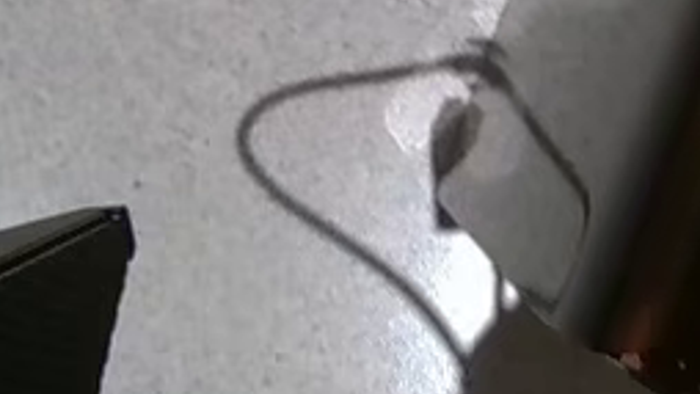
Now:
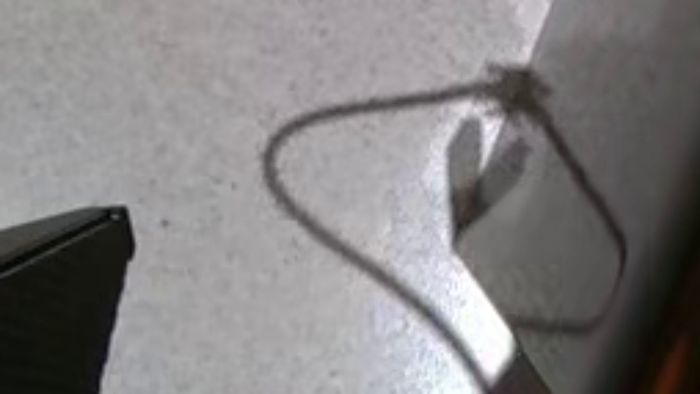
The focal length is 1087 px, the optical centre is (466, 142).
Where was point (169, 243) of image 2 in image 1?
[142, 205]
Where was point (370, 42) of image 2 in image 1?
out of view
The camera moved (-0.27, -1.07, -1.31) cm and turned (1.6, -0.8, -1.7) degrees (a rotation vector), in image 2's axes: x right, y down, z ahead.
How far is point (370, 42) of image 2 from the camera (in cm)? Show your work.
In image 1: out of view, so can't triangulate
Depth by eye ≈ 47.6 cm
